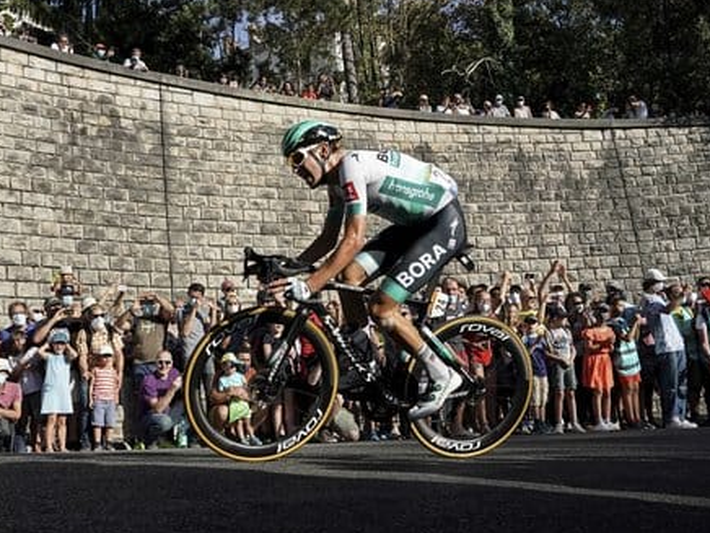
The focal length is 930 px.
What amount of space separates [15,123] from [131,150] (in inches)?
116

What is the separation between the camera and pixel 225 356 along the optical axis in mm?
5640

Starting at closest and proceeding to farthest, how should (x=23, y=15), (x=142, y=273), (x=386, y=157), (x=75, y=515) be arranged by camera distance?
(x=75, y=515) → (x=386, y=157) → (x=142, y=273) → (x=23, y=15)

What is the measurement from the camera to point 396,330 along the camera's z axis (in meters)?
5.85

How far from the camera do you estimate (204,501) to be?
152 inches

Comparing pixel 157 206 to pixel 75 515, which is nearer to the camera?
pixel 75 515

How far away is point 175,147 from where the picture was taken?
23.9 m

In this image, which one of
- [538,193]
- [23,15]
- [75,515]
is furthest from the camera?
[23,15]

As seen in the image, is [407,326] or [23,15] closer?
[407,326]

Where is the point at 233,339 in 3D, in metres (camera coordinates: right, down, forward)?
(-0.74, 0.45, 5.64)

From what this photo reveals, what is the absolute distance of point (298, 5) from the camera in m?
39.8

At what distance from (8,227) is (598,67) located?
2588 centimetres

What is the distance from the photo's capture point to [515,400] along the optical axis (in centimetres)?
632

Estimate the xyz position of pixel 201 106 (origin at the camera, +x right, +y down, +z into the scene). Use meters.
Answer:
(-4.14, -4.29, 24.91)

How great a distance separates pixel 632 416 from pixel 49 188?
13.8 metres

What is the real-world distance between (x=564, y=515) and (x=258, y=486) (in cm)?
156

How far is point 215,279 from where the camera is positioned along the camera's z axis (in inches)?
905

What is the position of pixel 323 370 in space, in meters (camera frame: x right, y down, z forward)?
(-0.20, 0.65, 5.77)

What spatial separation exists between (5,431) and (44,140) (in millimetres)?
10994

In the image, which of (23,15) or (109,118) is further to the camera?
(23,15)

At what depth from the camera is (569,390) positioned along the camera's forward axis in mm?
14010

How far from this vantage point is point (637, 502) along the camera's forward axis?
3.64m

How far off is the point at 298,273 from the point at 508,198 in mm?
23575
